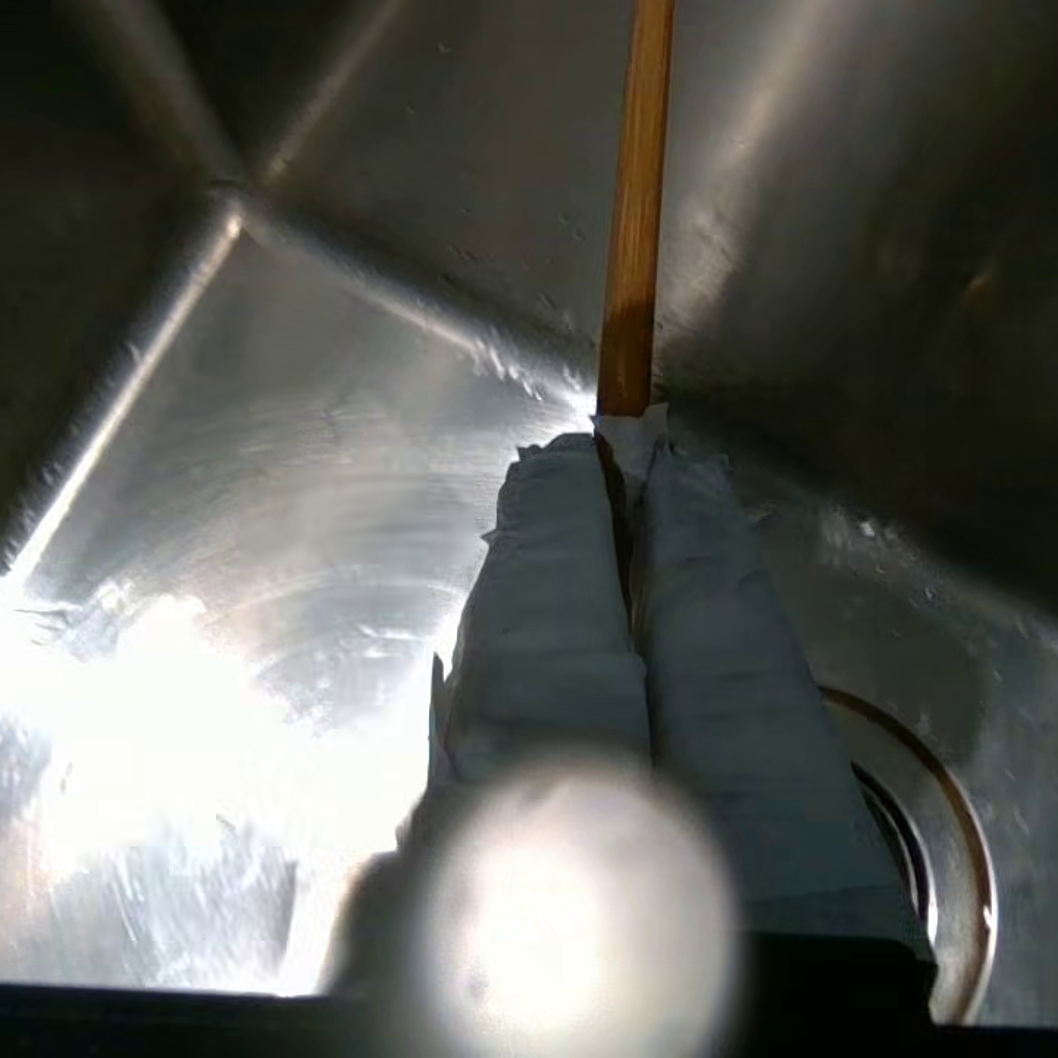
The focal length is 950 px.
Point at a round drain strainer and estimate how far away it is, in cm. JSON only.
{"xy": [969, 927], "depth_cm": 25.7}
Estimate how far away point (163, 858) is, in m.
0.26
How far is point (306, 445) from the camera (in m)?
0.28
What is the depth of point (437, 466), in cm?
27.7
